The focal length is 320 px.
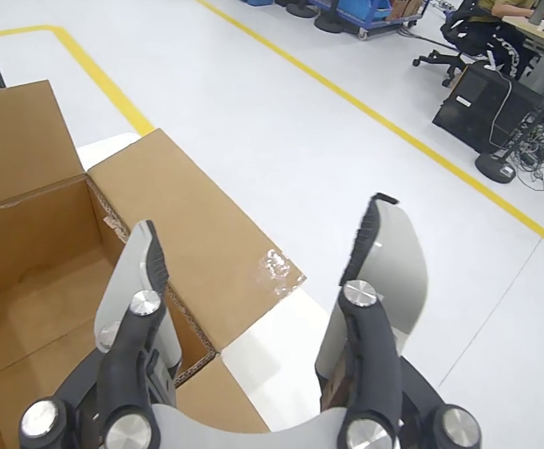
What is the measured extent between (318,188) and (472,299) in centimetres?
81.3

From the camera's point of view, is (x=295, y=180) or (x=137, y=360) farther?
(x=295, y=180)

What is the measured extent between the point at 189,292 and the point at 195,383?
0.08m

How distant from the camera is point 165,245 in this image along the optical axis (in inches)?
13.95

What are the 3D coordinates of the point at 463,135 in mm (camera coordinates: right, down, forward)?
(1372, -611, 2328)

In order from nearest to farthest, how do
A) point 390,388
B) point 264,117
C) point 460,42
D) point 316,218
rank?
point 390,388
point 316,218
point 264,117
point 460,42

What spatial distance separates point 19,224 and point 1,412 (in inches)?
8.85

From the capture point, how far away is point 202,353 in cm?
32.4

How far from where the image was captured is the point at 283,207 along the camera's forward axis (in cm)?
147.5

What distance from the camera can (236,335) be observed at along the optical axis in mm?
313

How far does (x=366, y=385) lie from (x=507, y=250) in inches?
77.71

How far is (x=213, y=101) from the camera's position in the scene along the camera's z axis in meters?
1.85

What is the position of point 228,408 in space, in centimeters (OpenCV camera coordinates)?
(-4.0, 16.5, 28.8)

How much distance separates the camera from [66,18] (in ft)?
6.72

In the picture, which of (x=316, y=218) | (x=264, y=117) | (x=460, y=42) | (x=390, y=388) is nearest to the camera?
(x=390, y=388)

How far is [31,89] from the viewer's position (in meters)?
0.34

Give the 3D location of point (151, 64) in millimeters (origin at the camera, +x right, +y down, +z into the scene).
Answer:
(-784, -1004, 1947)

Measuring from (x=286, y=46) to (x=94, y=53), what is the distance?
147.7 cm

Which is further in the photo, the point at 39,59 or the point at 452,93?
the point at 452,93

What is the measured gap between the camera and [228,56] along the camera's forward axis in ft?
7.38

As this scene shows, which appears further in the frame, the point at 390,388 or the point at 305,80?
the point at 305,80

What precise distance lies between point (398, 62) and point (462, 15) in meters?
0.61

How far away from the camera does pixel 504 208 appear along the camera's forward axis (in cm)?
188.5
